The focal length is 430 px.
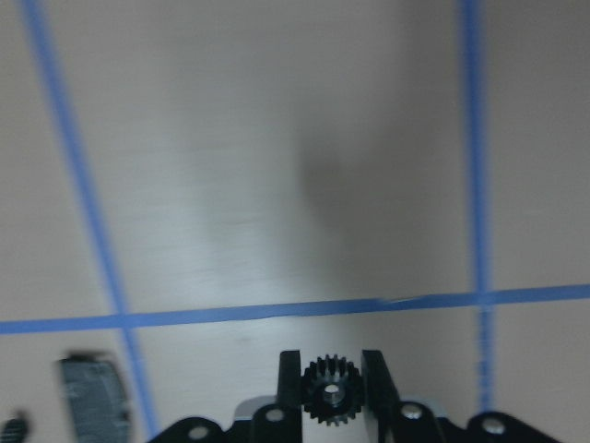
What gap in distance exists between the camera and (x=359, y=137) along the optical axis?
0.260m

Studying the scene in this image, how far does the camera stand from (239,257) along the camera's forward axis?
0.285m

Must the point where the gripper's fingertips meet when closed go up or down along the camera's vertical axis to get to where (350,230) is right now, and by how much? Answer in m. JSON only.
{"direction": "up", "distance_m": 0.053}

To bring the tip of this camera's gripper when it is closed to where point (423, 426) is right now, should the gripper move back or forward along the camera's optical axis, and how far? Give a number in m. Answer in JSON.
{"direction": "back", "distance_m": 0.054}

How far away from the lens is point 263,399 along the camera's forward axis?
0.394ft

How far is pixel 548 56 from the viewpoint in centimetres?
24.2

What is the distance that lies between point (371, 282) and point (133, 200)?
166 mm

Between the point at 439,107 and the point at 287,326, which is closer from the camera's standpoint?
the point at 439,107

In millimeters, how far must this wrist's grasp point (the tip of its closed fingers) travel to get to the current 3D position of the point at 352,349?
146

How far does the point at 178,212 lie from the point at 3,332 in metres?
0.165

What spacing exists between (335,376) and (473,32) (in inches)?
8.12

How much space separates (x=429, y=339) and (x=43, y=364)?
0.281 meters

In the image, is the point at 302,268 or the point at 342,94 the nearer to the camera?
the point at 342,94

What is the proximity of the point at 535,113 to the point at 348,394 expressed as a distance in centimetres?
20.8

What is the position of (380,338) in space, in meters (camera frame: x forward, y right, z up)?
(0.297, 0.057, -0.080)

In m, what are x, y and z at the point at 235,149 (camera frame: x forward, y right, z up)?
(0.265, -0.038, 0.046)

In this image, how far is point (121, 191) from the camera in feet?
0.908

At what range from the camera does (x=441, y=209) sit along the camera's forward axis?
270 mm

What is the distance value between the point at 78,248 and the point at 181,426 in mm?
221

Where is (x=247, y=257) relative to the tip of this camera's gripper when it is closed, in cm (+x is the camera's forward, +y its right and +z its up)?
(12.5, -4.6, 3.4)

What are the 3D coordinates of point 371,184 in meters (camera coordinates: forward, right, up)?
(0.267, 0.046, 0.024)

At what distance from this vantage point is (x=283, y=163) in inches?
10.50

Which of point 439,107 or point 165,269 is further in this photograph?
point 165,269

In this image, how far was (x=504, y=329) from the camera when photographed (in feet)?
0.953

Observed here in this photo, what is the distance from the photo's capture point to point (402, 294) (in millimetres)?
287
